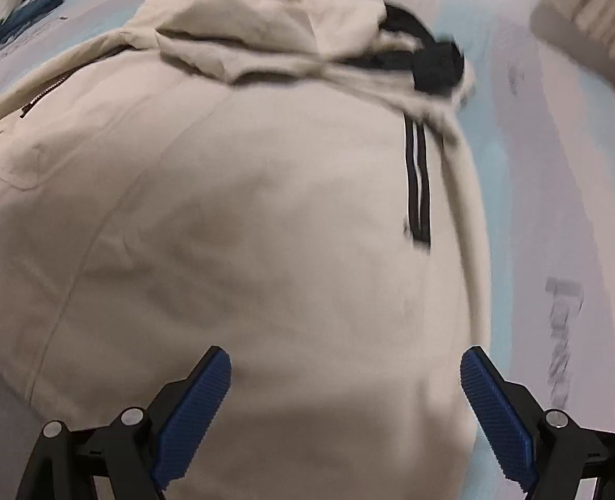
Input: The point at [85, 333] — depth?
Output: Around 141 mm.
Input: Where along the depth axis is the point at [598, 280], counting from the camera?
Output: Around 231 mm.
Input: Please identify which of the point at [195, 30] and the point at [607, 381] is nearest the camera.
Output: The point at [607, 381].
Input: Find the real distance, not the image one, between the point at [607, 381] and the point at [598, 280].
Output: Around 113 mm.
Input: Depth to the point at [450, 77], please.
Output: Around 286 mm.
